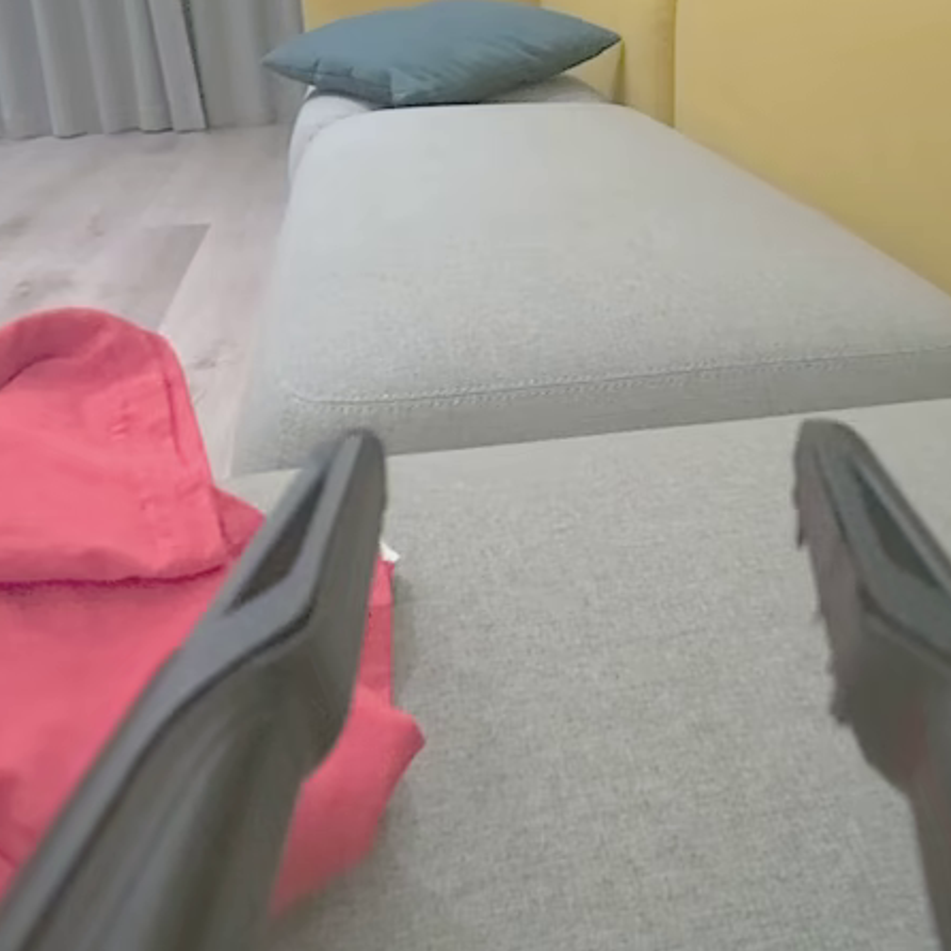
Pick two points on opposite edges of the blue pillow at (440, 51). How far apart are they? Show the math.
Real size ≈ 64.8 cm
Opposite edges: (265, 61), (618, 42)
Size in pixels = √((618 - 265)² + (61 - 42)²) = 354 px
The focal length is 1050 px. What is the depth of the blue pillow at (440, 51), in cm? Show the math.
Depth = focal length × real size / size in pixels = 1050 × 64.8 / 354 = 192.2 cm
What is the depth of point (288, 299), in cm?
84.3
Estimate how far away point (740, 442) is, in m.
0.52
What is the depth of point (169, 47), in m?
3.53
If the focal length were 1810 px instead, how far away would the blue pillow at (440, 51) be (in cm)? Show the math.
Depth = focal length × real size / size in pixels = 1810 × 64.8 / 354 = 331.3 cm
